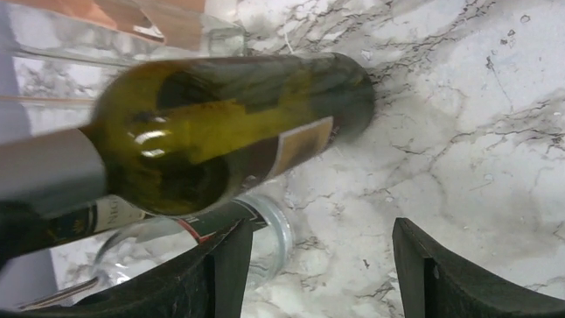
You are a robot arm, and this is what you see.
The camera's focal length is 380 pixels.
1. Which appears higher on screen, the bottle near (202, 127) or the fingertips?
the bottle near (202, 127)
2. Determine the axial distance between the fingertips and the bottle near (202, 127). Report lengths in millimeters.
36
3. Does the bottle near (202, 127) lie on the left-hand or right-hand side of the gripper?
left
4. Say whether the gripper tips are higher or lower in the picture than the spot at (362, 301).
higher
